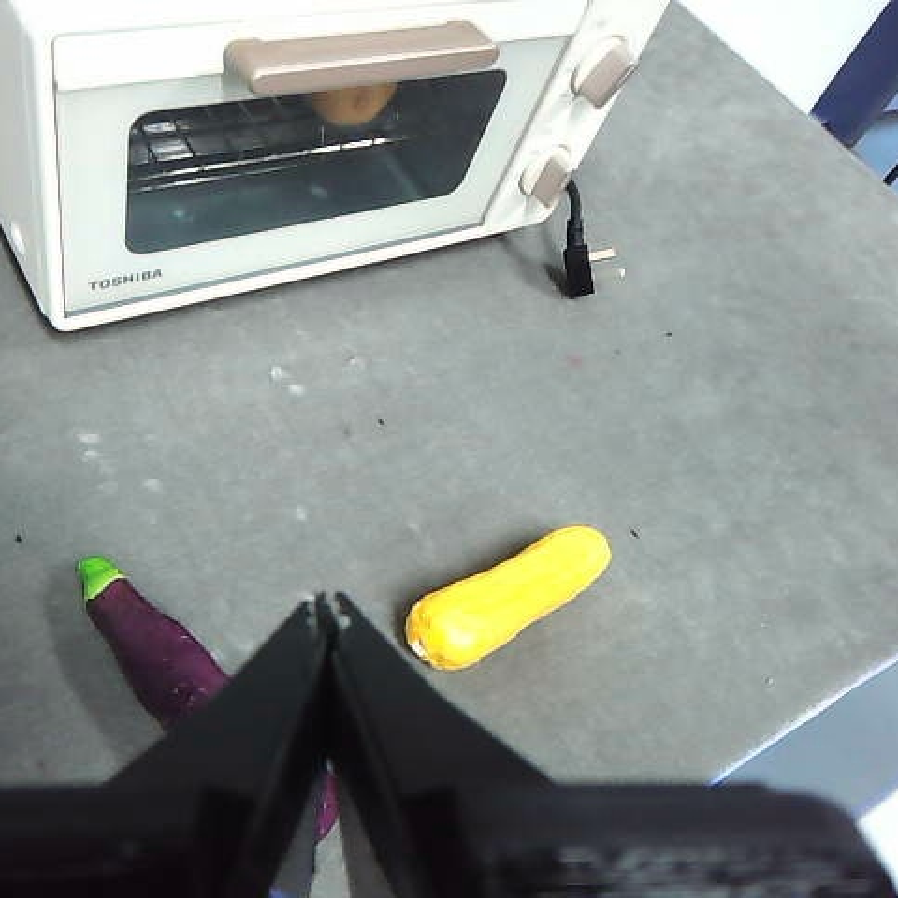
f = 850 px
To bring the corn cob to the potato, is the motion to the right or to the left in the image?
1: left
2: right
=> 1
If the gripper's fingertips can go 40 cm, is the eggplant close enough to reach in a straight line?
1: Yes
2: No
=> 1
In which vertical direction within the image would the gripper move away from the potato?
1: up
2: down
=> 2
